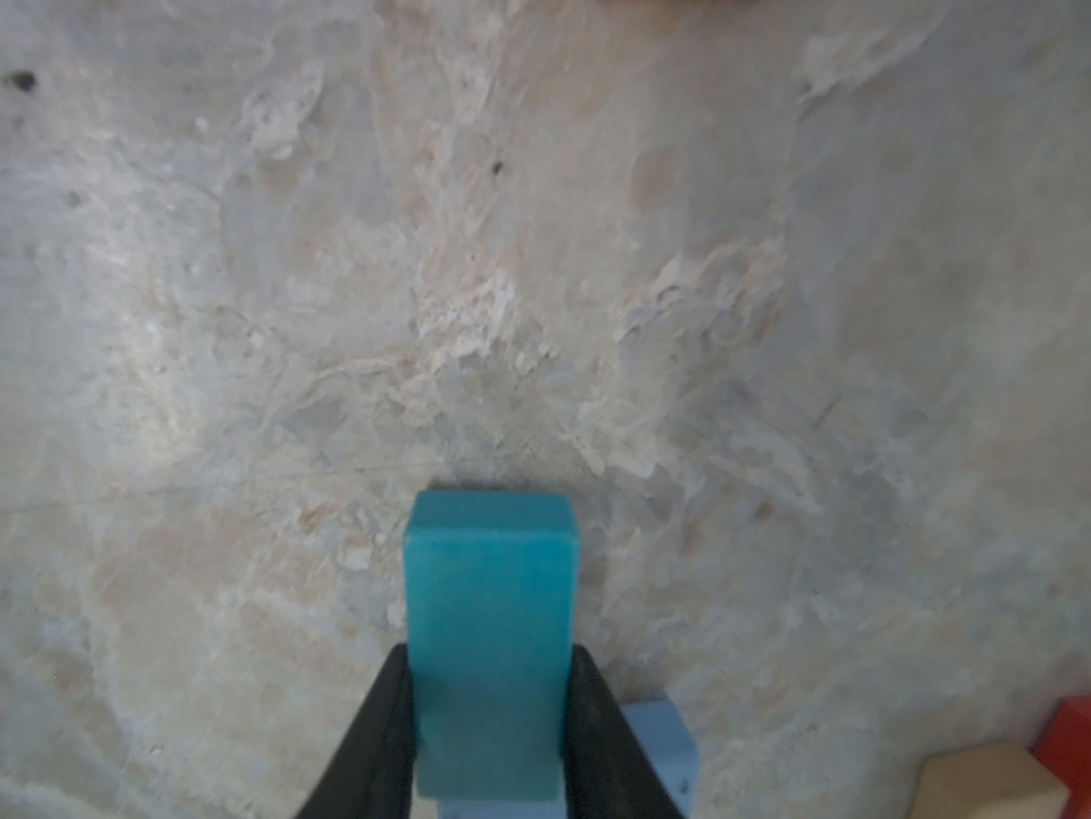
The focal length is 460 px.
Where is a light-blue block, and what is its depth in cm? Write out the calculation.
Pixel: (489, 544)
Edge pixels: (408, 645), (571, 646)
Size in the image = sqrt((571 - 408)^2 + (646 - 645)^2) = 163 px
True size ≈ 2.9 cm
Distance = focal length * true size / size in the image = 460 * 2.9 / 163 = 8.2 cm
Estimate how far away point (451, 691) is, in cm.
8.4
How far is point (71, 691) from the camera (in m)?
0.097
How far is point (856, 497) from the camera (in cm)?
10.4
